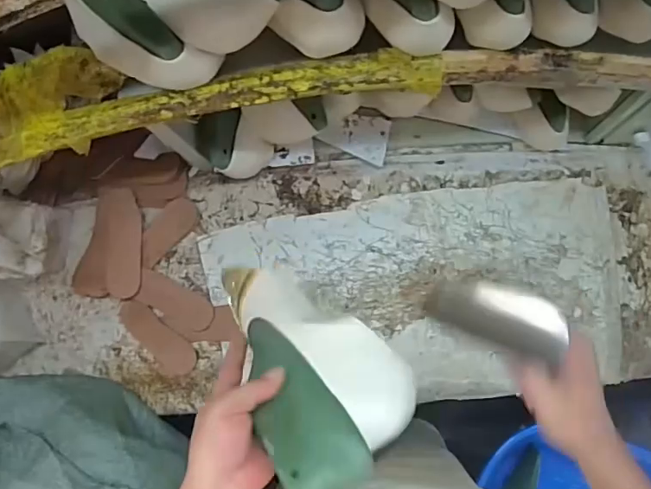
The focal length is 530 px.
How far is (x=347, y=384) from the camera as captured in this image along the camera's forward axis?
0.420 meters

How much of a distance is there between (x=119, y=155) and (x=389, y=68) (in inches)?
18.70

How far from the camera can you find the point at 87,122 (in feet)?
1.534

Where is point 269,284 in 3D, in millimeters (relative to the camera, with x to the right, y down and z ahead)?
(-54, 38, 511)

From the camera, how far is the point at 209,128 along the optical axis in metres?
0.665

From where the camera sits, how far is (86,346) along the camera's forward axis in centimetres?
73.5

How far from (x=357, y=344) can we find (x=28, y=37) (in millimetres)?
699

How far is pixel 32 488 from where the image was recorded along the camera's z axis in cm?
54.1

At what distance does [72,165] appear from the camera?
2.499ft

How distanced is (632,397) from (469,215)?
2.464 feet

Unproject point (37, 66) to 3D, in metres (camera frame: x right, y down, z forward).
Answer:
(-0.285, -0.202, 0.477)

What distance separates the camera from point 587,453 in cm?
36.8

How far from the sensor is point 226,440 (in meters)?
0.394

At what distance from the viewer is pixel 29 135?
18.67 inches

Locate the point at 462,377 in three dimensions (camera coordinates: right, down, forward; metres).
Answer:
(0.187, 0.168, 0.682)

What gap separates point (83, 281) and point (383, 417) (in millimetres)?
528
